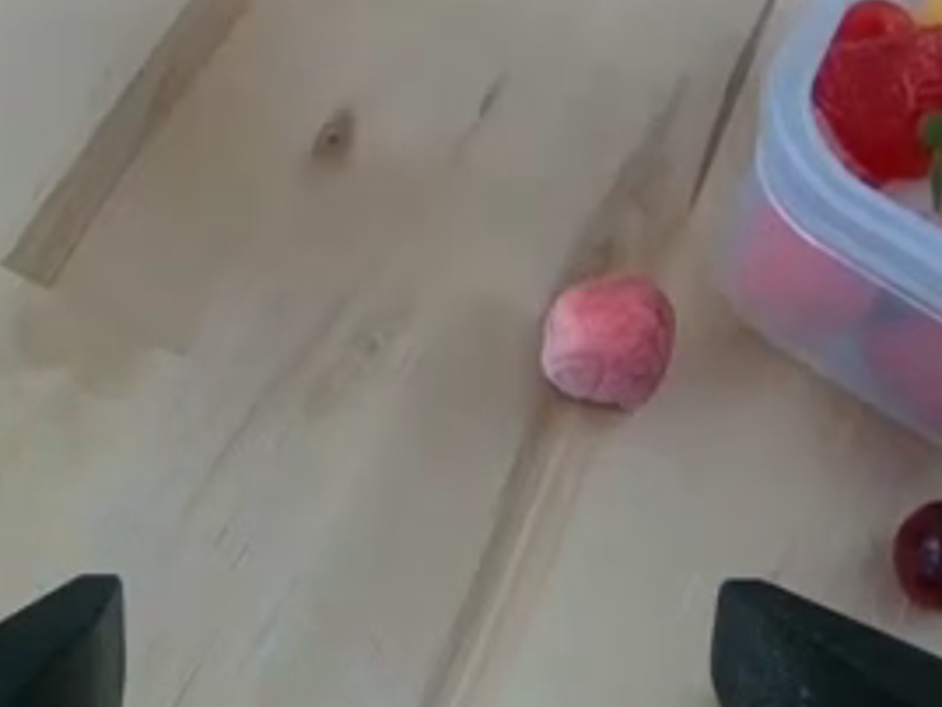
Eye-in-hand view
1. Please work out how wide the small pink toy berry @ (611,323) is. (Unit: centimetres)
2.5 cm
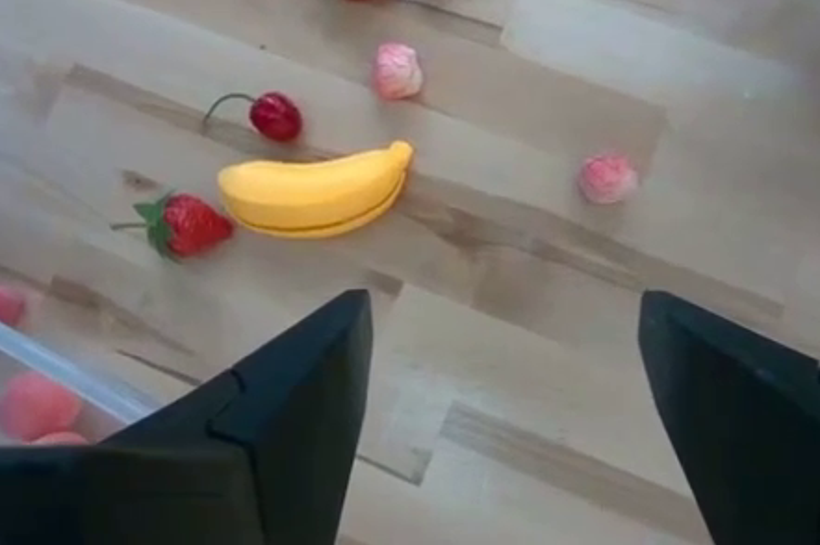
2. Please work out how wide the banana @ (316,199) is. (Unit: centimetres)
3.5 cm
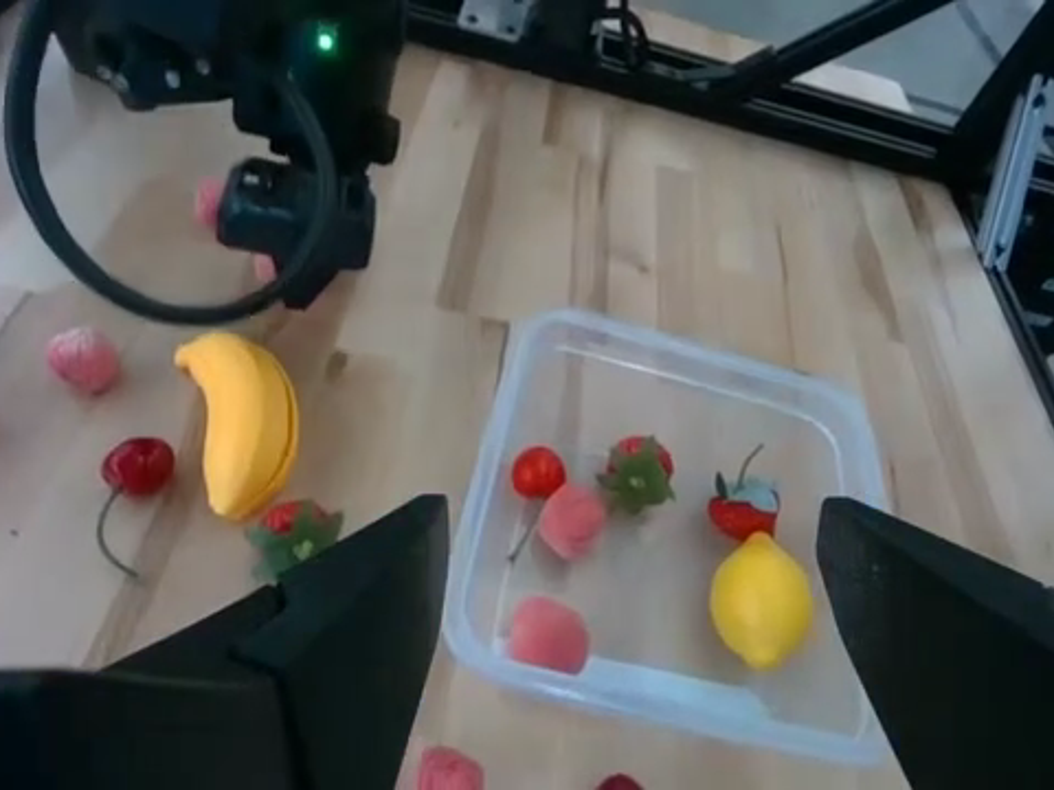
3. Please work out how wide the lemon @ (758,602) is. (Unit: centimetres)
4.4 cm
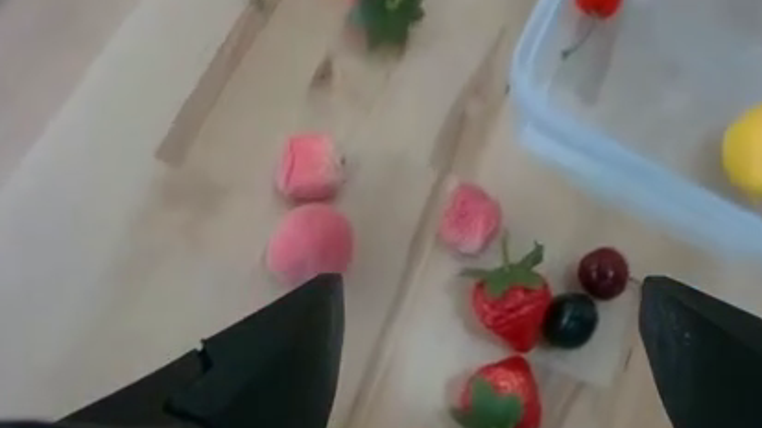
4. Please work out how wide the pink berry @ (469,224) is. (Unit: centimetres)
2.3 cm
